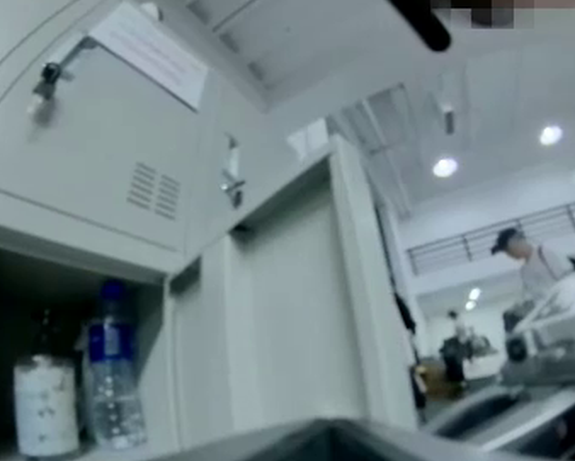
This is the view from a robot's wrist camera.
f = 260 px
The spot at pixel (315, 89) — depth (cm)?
The camera is 139.9 centimetres from the spot at pixel (315, 89).
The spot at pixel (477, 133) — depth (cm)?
The camera is 456.2 centimetres from the spot at pixel (477, 133).
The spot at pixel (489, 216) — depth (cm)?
The camera is 498.4 centimetres from the spot at pixel (489, 216).
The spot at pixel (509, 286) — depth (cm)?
The camera is 422.8 centimetres from the spot at pixel (509, 286).
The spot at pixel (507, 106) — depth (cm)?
The camera is 392.6 centimetres from the spot at pixel (507, 106).
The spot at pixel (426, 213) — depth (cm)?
The camera is 590.5 centimetres from the spot at pixel (426, 213).
